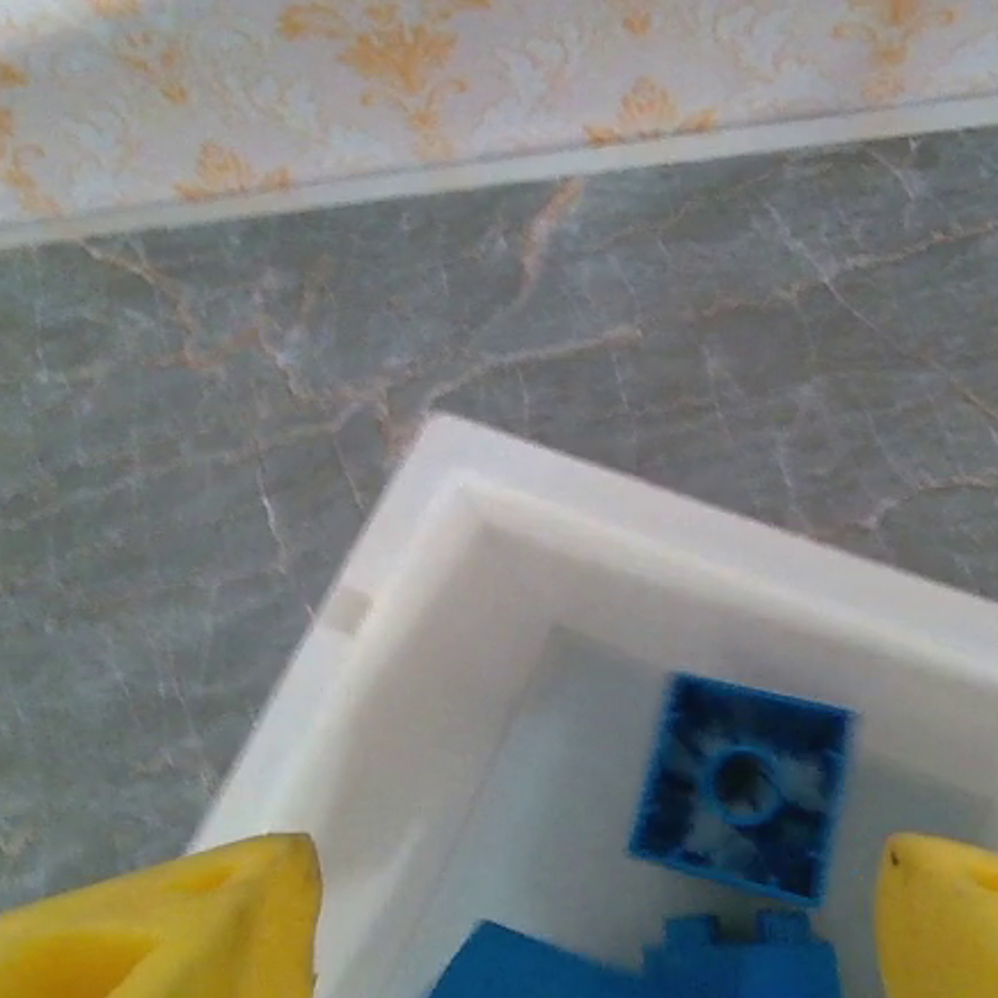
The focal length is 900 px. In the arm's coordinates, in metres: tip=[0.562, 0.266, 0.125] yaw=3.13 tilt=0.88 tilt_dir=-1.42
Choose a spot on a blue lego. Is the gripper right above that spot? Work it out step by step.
Blue lego: at (742, 788)
Spot straight below the gripper: (688, 904)
Offset right in the image: about 0.014 m
Offset up in the image: about 0.017 m
Image right, in the arm's axes = (cos(yaw), sin(yaw)) = (cos(3.13), sin(3.13)) = (-1.000, 0.012)
Image up, in the arm's axes = (-sin(yaw), cos(yaw)) = (-0.012, -1.000)
Move = offset right * image right + offset up * image up = 0.014 * (-1.000, 0.012) + 0.017 * (-0.012, -1.000) = (-0.014, -0.017) m
Goal = tip + move = (0.562, 0.266) + (-0.014, -0.017) = (0.548, 0.249) m
Distance to move = sqrt((-0.014)^2 + (-0.017)^2) = 0.022 m
Lined up (within 0.02 m)? 0.022 >= 0.02, so no
